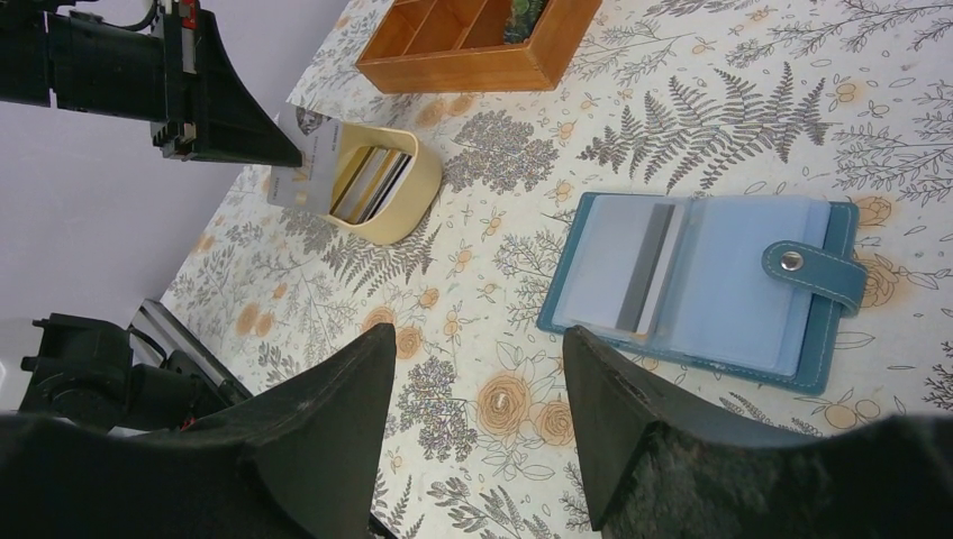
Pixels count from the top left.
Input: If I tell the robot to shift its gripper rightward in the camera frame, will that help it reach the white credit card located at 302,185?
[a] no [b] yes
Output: [a] no
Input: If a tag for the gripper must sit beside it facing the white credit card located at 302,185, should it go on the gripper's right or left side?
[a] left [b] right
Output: [a] left
